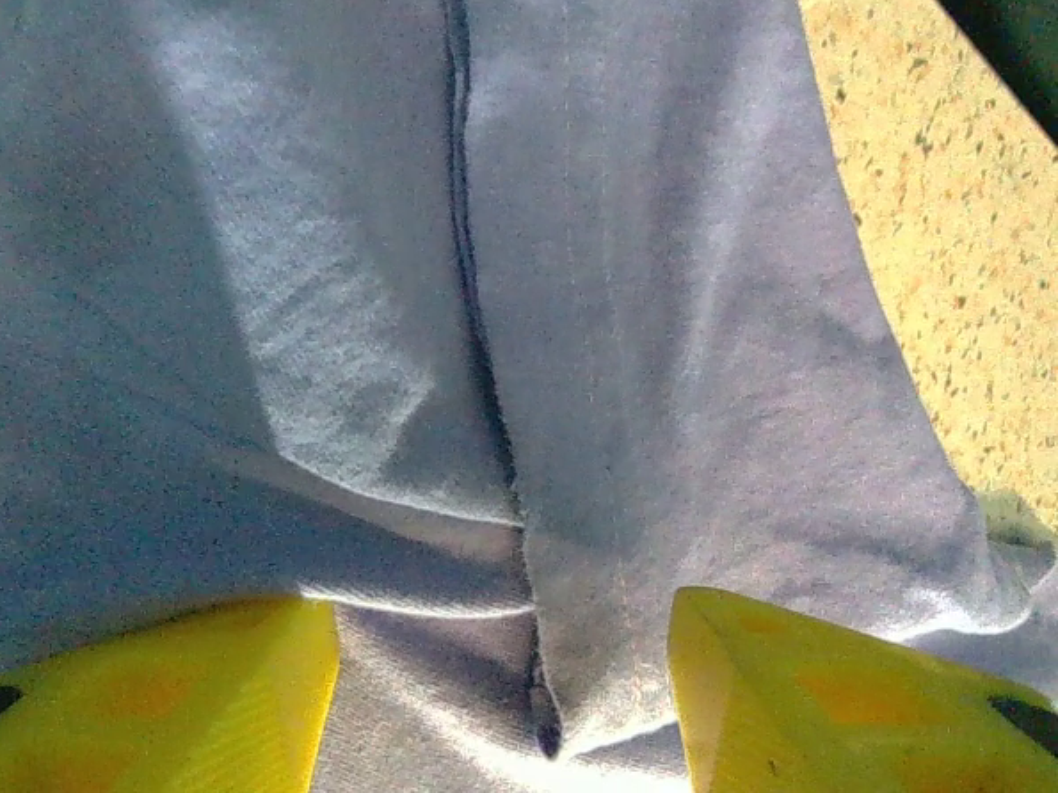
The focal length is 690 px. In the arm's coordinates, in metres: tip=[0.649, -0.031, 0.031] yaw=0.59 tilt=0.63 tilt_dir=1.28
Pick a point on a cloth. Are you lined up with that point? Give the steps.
Cloth: at (408, 281)
Where the gripper would land, going straight down: (460, 588)
Offset right in the picture: about -0.008 m
Offset up in the picture: about 0.045 m
Picture right, in the arm's axes = (cos(yaw), sin(yaw)) = (cos(0.59), sin(0.59)) = (0.831, 0.556)
Picture up, in the arm's axes = (-sin(yaw), cos(yaw)) = (-0.556, 0.831)
Move = offset right * picture right + offset up * picture up = -0.008 * (0.831, 0.556) + 0.045 * (-0.556, 0.831) = (-0.032, 0.033) m
Goal = tip + move = (0.649, -0.031) + (-0.032, 0.033) = (0.617, 0.002) m
Distance to move = sqrt((-0.032)^2 + 0.033^2) = 0.046 m
Lined up (within 0.02 m)? 0.046 >= 0.02, so no
